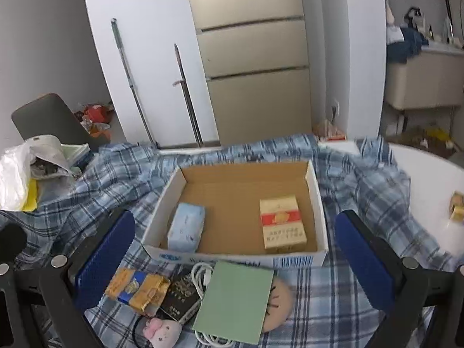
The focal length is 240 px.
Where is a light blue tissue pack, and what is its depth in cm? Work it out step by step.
Pixel: (187, 226)
Opposite edges: (170, 224), (202, 232)
Size in pixels = √((202 − 170)² + (232 − 224)²) = 33 px
Real size ≈ 4.7 cm
Depth = focal length × real size / size in pixels = 240 × 4.7 / 33 = 34.2 cm
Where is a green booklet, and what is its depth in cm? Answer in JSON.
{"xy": [234, 302], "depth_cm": 21.5}
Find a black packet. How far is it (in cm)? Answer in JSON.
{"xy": [180, 293], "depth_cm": 23.6}
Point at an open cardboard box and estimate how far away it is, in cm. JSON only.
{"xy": [316, 193], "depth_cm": 32.6}
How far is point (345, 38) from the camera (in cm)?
111.3
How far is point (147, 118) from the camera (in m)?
1.853
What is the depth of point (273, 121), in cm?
125.3
